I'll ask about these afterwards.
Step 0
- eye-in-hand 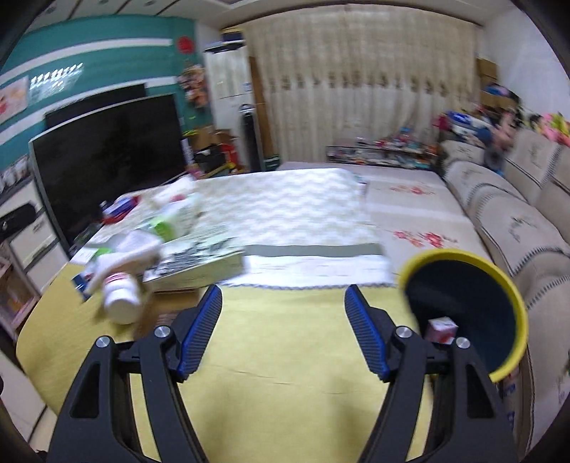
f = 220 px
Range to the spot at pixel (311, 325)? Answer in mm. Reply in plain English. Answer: 178 mm from the camera.
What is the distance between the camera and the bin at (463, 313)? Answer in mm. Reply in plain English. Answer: I'd estimate 275 mm.
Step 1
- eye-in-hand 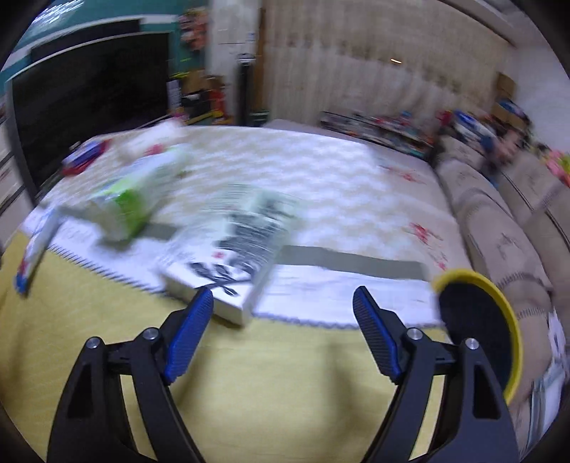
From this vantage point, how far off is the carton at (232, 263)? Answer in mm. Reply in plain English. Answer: Maybe 129 mm.
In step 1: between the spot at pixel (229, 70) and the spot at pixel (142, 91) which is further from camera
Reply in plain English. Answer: The spot at pixel (229, 70) is more distant.
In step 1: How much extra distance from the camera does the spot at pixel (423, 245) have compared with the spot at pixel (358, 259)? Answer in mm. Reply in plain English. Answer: 771 mm behind.
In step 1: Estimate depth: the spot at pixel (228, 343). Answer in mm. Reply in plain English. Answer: It's roughly 126 mm from the lens.
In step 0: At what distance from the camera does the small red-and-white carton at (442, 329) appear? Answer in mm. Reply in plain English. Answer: 288 mm from the camera.
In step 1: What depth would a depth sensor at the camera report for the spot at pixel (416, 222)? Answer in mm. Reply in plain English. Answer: Close to 1093 mm.
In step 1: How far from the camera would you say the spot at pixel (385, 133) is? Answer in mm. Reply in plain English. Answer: About 1994 mm.
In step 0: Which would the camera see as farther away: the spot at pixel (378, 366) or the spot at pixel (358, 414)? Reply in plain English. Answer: The spot at pixel (358, 414) is further away.
